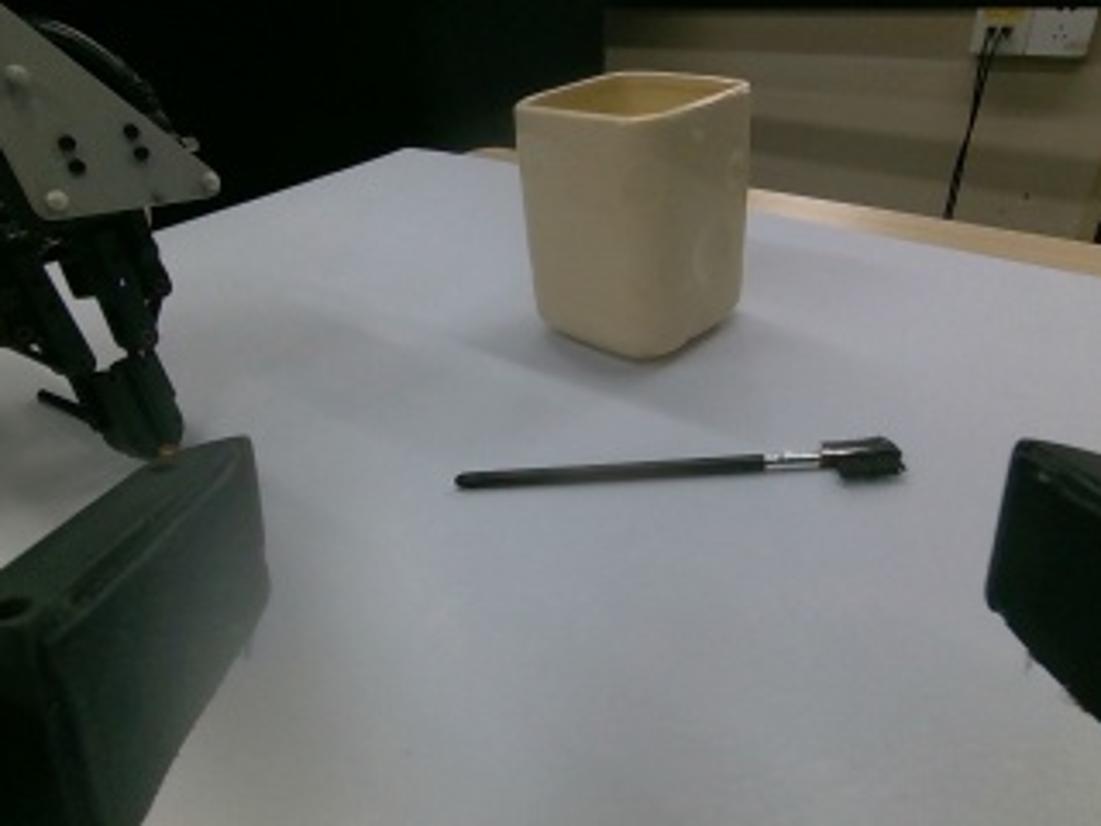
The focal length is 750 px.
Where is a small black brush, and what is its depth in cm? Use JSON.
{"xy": [858, 456], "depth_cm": 26.7}
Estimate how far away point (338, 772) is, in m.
0.19
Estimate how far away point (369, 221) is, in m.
0.55
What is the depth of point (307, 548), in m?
0.26
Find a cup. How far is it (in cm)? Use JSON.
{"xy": [631, 135], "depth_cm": 28.1}
